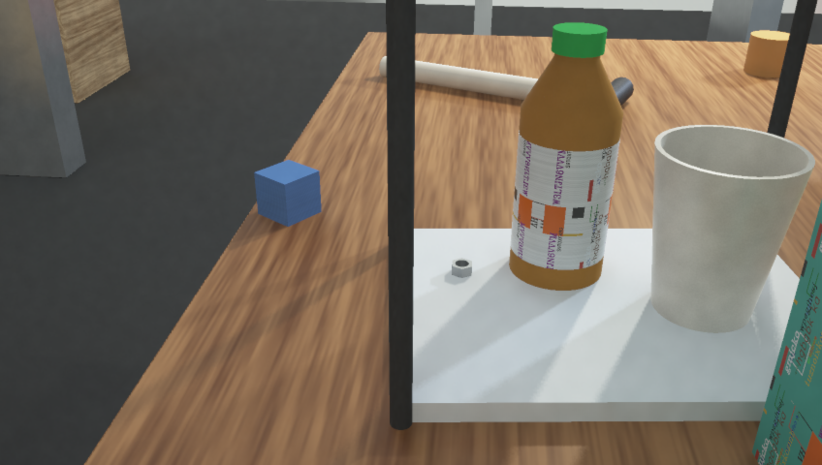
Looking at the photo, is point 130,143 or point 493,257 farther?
point 130,143

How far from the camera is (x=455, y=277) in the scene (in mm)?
490

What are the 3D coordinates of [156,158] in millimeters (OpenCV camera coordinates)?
(-844, -246, 2541)

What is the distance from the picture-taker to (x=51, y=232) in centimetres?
206.5

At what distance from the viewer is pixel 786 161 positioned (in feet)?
1.404

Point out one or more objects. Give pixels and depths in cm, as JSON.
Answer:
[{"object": "bottle", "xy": [566, 165], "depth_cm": 43.8}, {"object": "cylinder", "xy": [766, 53], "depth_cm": 94.3}]

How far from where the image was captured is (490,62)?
1009 millimetres

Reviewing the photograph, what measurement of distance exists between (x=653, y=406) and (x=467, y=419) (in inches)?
3.68

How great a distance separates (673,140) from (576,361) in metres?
0.142

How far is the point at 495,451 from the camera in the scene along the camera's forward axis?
368mm

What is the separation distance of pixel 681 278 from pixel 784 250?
0.172m

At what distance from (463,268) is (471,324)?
2.07 inches

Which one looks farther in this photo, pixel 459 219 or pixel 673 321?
pixel 459 219

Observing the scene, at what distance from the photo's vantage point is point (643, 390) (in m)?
0.390

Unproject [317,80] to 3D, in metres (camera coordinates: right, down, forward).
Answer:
(-0.410, -0.666, 3.362)

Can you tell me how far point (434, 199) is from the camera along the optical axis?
0.626 m

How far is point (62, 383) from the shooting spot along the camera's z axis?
4.903 feet

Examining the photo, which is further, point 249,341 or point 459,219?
point 459,219
